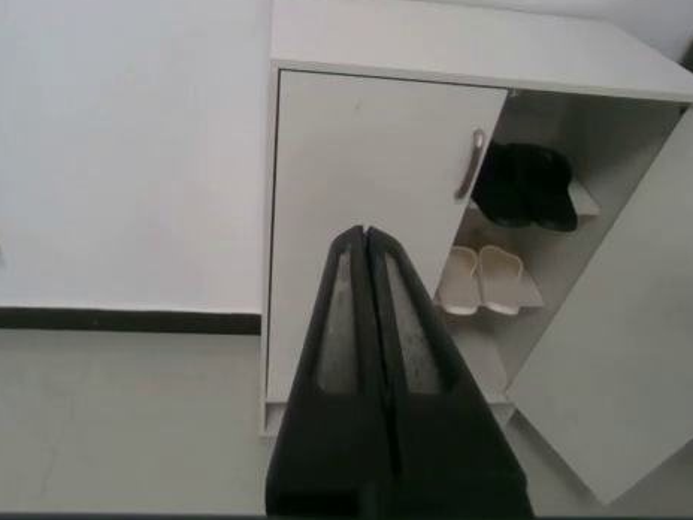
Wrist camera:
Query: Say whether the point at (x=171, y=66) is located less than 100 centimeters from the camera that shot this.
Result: yes
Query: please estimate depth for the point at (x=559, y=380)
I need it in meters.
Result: 0.923 meters
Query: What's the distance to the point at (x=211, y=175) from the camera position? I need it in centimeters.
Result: 93.0 centimeters
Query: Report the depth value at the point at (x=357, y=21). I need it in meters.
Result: 0.634 meters
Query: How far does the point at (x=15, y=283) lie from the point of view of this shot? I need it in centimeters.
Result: 107.0 centimeters
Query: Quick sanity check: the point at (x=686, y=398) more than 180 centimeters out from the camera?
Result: no
